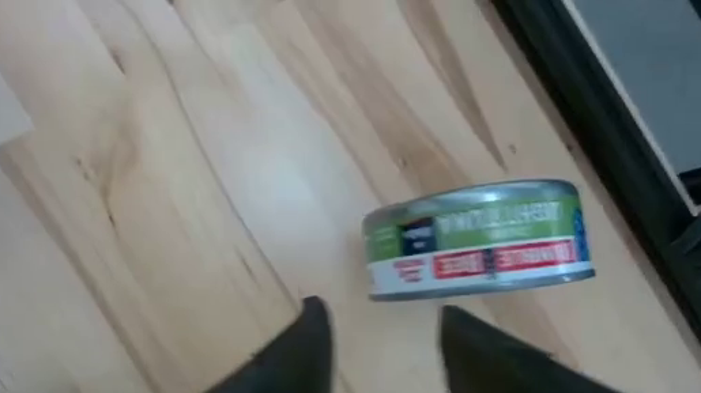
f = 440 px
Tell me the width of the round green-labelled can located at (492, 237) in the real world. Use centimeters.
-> 3.1 cm
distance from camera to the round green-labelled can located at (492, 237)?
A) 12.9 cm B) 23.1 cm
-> A
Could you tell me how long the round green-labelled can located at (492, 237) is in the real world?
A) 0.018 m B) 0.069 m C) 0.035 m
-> B
